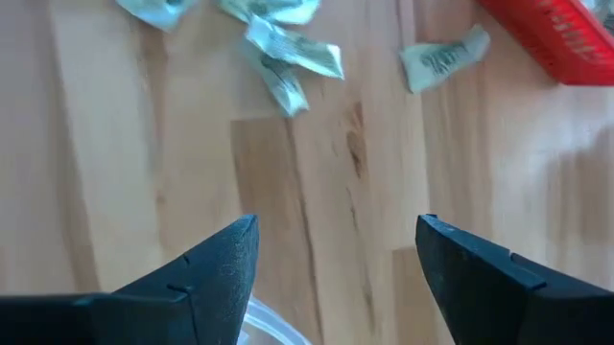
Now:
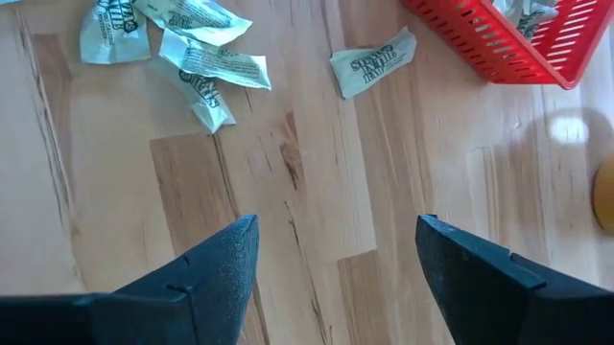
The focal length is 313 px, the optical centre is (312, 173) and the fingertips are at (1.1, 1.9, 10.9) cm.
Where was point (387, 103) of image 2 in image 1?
[454, 100]
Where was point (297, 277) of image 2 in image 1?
[353, 262]
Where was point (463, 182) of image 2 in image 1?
[524, 184]
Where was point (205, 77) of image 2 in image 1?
[286, 62]
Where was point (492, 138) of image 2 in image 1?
[559, 141]
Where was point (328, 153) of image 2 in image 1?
[392, 145]
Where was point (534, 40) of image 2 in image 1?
out of view
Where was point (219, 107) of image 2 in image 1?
[296, 93]
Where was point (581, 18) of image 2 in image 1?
out of view
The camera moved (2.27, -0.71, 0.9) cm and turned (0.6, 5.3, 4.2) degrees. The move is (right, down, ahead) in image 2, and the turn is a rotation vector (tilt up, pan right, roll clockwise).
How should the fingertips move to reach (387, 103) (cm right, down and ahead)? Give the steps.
In image 1: (454, 100)
Lens distortion: small
With the camera's turn undone = (454, 100) rotated by (-0.6, -5.3, -4.2) degrees = (415, 97)
Parallax in x = 415 - 387 = 28 px
Pixels from centre = 415 - 312 = 103 px
Depth = (focal length · move right - pixels from centre · move ahead) / parallax = (313 · 2.27 - 103 · 0.9) / 28 = (710.51 - 92.7) / 28 = 617.81 / 28 = 22.1 cm
Right of the camera = (x - centre x) · depth / focal length = (387 - 312) · 22.1 / 313 = 5.3 cm
Down from the camera = (y - centre y) · depth / focal length = (103 - 173) · 22.1 / 313 = -4.9 cm
Offset = (right, down, depth) - fingertips = (5.3, -4.9, 22.1) - (1.1, 1.9, 10.9) = (4.2, -6.8, 11.2) cm
Between the fingers? no
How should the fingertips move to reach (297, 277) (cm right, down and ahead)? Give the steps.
In image 1: (353, 262)
Lens distortion: small
With the camera's turn undone = (353, 262) rotated by (-0.6, -5.3, -4.2) degrees = (330, 263)
Parallax in x = 330 - 297 = 33 px
Pixels from centre = 330 - 312 = 18 px
Depth = (focal length · move right - pixels from centre · move ahead) / parallax = (313 · 2.27 - 18 · 0.9) / 33 = (710.51 - 16.2) / 33 = 694.31 / 33 = 21.0 cm
Right of the camera = (x - centre x) · depth / focal length = (297 - 312) · 21.0 / 313 = -1.0 cm
Down from the camera = (y - centre y) · depth / focal length = (277 - 173) · 21.0 / 313 = 7.0 cm
Offset = (right, down, depth) - fingertips = (-1.0, 7.0, 21.0) - (1.1, 1.9, 10.9) = (-2.1, 5.1, 10.1) cm
Between the fingers? no
